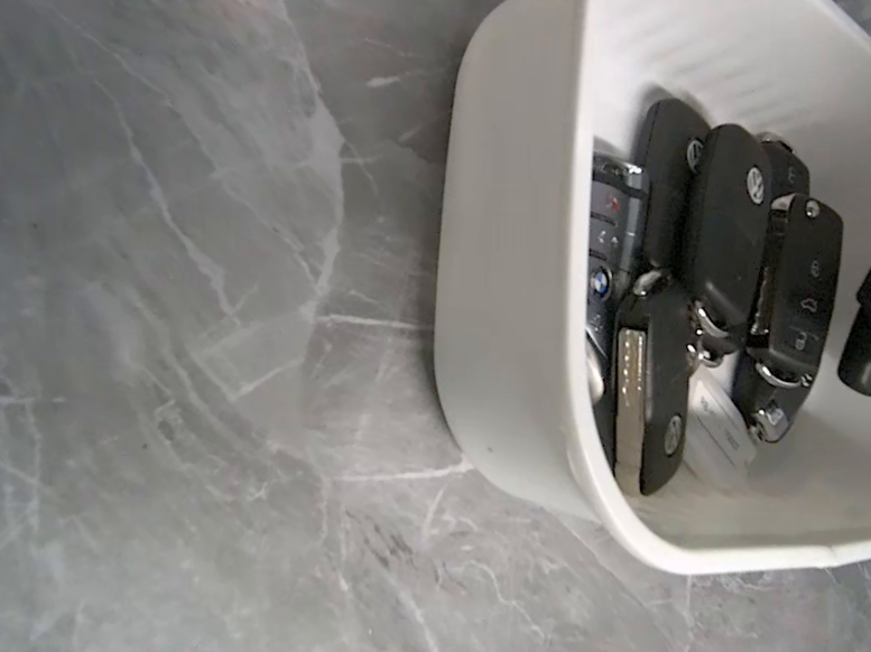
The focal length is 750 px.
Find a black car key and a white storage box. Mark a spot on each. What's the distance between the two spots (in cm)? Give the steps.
Black car key: pixel (799, 273), depth ~ 28.7 cm
White storage box: pixel (673, 8), depth ~ 23.9 cm
Offset across the image ~ 10.0 cm
Depth offset = 28.7 - 23.9 = 4.8 cm
Straight-line distance = sqrt(offset across the image**2 + depth offset**2) = sqrt(10.0**2 + 4.8**2) = 11.1 cm
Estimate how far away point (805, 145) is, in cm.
32.0
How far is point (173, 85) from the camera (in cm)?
17.1
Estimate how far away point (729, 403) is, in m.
0.289
